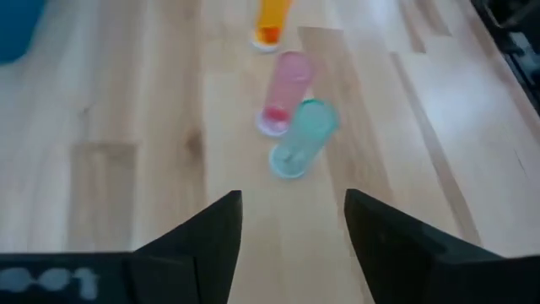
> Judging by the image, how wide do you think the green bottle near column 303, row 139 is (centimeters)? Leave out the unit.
2.1
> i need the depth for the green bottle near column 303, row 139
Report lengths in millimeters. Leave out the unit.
147
